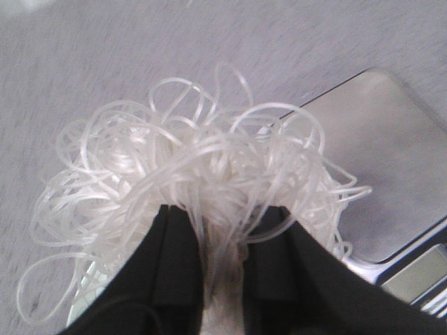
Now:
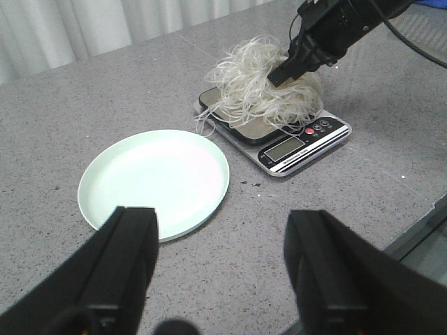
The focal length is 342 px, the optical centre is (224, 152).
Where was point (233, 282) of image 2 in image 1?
out of view
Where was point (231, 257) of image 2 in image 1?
out of view
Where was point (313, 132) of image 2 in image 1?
out of view
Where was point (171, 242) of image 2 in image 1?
out of view
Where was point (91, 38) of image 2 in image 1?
out of view
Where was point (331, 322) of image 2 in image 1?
on the gripper
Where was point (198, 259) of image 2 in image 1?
out of view
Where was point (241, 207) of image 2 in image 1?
out of view
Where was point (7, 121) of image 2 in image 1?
out of view
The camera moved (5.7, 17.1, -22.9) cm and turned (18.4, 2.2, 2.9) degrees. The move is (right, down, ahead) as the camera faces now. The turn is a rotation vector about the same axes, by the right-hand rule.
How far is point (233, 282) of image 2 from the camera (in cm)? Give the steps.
Match in image 1: out of view, so can't triangulate
Depth by eye: about 33.9 cm
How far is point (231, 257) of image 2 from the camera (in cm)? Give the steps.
Match in image 1: out of view, so can't triangulate
Depth by eye: about 35.9 cm
